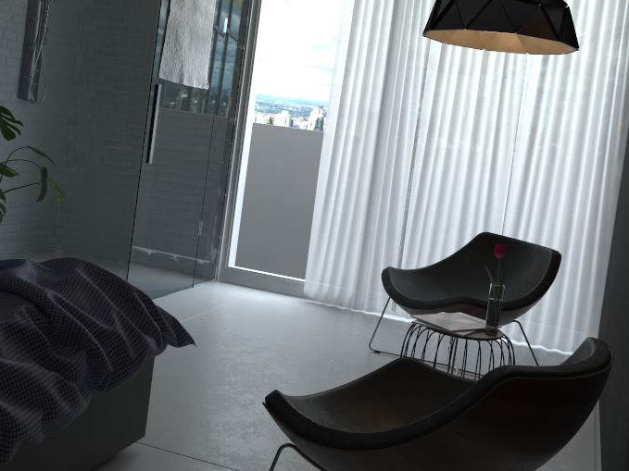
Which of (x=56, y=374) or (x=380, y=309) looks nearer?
(x=56, y=374)

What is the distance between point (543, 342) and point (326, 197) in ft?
5.28

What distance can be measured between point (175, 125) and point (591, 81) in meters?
2.46

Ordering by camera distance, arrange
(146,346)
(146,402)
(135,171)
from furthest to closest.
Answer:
(135,171) → (146,402) → (146,346)

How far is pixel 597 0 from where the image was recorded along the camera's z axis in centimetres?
470

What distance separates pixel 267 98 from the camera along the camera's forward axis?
5.57 m

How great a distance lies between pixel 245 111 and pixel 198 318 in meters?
1.62

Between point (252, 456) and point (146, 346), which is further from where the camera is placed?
point (252, 456)

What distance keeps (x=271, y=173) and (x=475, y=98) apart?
4.85 ft

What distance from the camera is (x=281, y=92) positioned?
5531 mm

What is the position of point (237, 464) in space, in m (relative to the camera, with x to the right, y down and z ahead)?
(-0.26, 0.76, 2.80)

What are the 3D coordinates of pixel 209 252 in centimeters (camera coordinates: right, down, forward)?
(-71, 11, 556)

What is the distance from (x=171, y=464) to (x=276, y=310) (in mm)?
2381

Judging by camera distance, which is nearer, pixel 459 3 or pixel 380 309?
pixel 459 3

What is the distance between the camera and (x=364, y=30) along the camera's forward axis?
519 centimetres

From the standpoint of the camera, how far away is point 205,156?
524cm

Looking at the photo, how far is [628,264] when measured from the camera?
3039 mm

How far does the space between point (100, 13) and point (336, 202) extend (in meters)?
1.88

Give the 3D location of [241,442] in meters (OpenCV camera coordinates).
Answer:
(-0.26, 0.73, 2.98)

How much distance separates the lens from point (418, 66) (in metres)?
5.09

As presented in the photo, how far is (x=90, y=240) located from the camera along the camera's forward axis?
15.2 ft

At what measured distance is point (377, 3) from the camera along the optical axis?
5.11 metres

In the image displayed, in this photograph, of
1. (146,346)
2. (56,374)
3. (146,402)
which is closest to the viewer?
(56,374)
